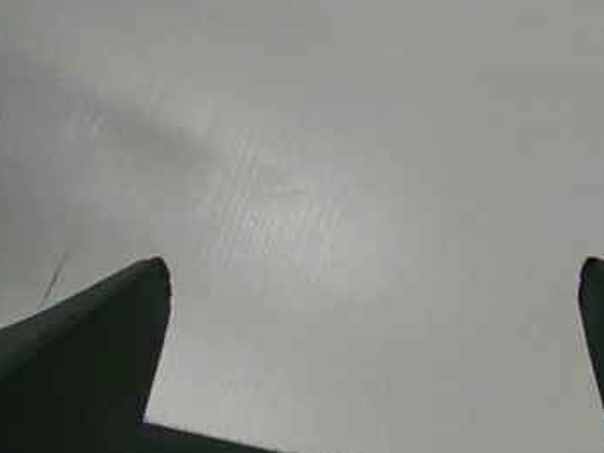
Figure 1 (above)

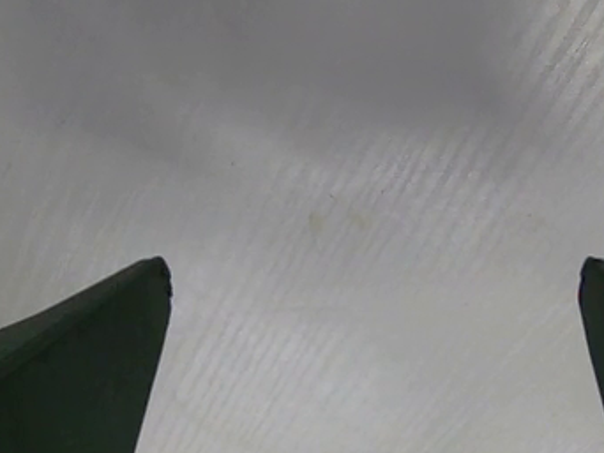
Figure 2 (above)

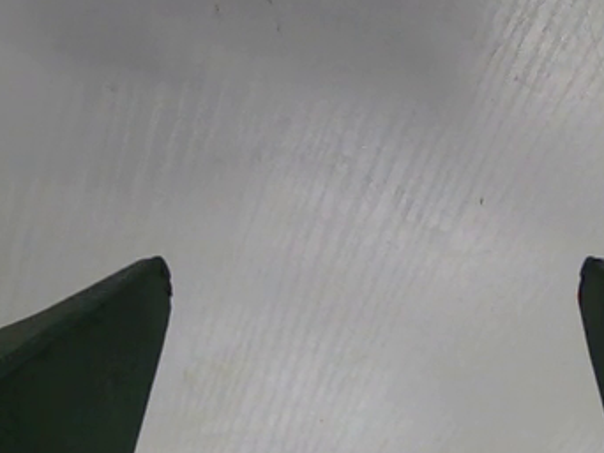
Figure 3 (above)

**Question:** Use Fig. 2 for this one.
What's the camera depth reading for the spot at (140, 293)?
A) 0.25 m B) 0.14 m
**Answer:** B

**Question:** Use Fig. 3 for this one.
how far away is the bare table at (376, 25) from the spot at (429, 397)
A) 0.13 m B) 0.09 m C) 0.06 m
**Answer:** A

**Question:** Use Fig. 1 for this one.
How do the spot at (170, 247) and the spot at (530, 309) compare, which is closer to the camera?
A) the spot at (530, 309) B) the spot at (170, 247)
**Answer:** B

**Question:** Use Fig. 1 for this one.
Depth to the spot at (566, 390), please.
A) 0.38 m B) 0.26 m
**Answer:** A

